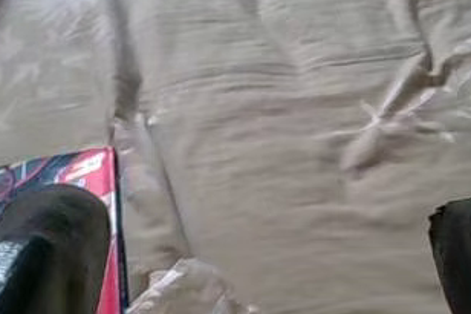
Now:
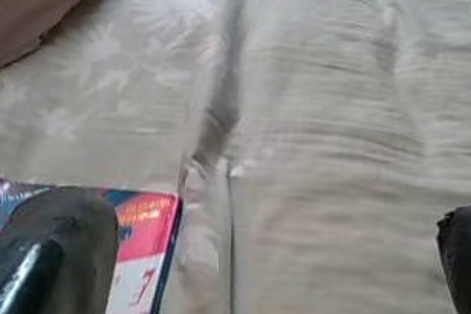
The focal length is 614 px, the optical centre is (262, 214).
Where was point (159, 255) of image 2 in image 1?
[110, 193]
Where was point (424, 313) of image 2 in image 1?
[323, 186]
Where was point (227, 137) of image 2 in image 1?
[136, 96]
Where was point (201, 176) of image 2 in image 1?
[125, 129]
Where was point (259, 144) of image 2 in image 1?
[164, 95]
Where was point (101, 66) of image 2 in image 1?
[12, 63]
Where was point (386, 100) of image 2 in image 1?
[258, 38]
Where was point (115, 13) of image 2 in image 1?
[8, 16]
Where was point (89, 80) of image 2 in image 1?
[5, 77]
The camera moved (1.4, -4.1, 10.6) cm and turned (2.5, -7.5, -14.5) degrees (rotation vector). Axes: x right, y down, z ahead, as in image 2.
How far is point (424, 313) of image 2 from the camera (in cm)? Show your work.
In image 1: (323, 186)
Lens distortion: small
Without the rotation = (323, 186) rotated by (-2.5, 7.5, 14.5) degrees = (407, 239)
Parallax in y = 239 - 313 = -74 px
Pixels from centre = 239 - 214 = 25 px
Depth = (focal length * move down - pixels from centre * move ahead) / parallax = (614 * (-4.1) - 25 * 10.6) / (-74) = (-2517.4 - 265) / (-74) = -2782.4 / (-74) = 37.6 cm
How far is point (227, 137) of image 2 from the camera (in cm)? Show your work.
In image 1: (136, 96)
Lens distortion: small
Without the rotation = (136, 96) rotated by (-2.5, 7.5, 14.5) degrees = (247, 108)
Parallax in y = 108 - 137 = -29 px
Pixels from centre = 108 - 214 = -106 px
Depth = (focal length * move down - pixels from centre * move ahead) / parallax = (614 * (-4.1) - (-106) * 10.6) / (-29) = (-2517.4 - (-1123.6)) / (-29) = -1393.8 / (-29) = 48.1 cm
